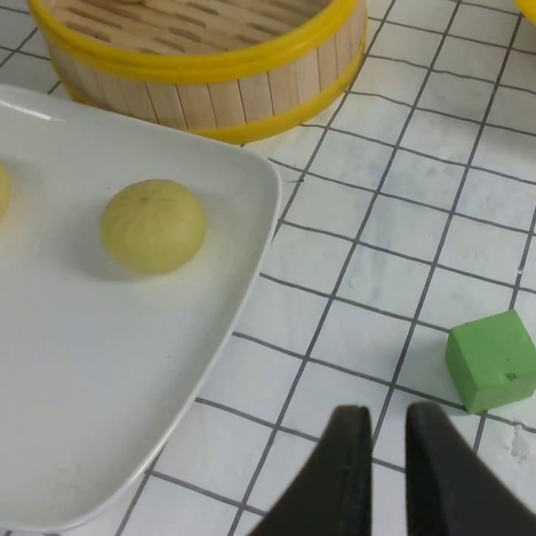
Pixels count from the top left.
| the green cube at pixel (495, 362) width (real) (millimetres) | 43 |
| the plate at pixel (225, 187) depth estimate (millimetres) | 403 |
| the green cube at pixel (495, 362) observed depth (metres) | 0.308 |
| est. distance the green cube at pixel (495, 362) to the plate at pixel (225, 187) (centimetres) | 19.3 |
